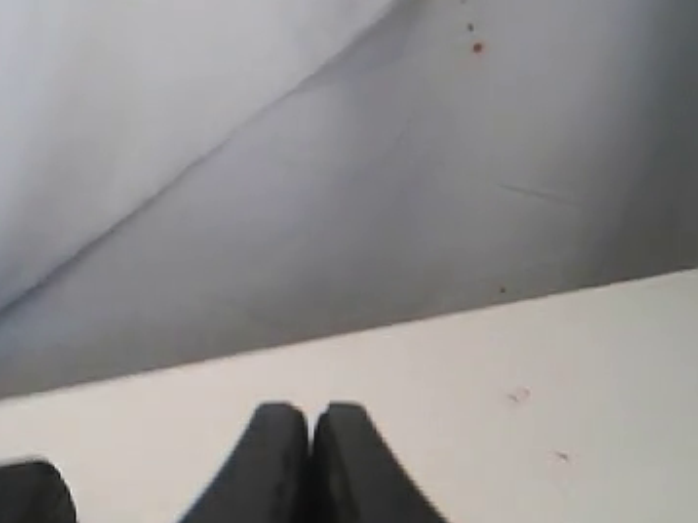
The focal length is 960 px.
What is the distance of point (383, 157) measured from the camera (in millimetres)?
947

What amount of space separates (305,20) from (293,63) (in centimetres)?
4.1

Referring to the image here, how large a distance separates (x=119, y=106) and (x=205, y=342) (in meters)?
0.266

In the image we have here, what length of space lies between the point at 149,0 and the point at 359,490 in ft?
2.816

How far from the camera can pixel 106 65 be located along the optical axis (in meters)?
0.908

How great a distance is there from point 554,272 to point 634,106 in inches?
7.11

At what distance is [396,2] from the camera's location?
0.885m

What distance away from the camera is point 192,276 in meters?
0.992

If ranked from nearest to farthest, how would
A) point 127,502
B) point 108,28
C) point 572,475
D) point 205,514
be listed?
point 205,514
point 572,475
point 127,502
point 108,28

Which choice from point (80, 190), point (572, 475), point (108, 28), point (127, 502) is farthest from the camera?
point (80, 190)

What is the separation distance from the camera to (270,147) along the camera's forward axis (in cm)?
94.2

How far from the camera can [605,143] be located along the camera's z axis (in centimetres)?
94.1

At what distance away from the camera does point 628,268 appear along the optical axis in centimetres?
98.9

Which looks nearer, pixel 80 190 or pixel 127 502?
pixel 127 502

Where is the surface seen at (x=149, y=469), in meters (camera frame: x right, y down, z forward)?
(-0.126, 0.131, 0.603)

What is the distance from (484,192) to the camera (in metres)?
0.961

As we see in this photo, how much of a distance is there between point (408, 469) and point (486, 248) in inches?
18.53

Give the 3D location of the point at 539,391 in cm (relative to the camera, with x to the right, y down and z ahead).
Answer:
(11.4, 7.8, 58.8)

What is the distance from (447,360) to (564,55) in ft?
1.279

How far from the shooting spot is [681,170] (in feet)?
3.116

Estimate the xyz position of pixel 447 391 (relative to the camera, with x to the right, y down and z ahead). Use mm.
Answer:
(62, 82, 612)

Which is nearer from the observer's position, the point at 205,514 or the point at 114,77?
the point at 205,514
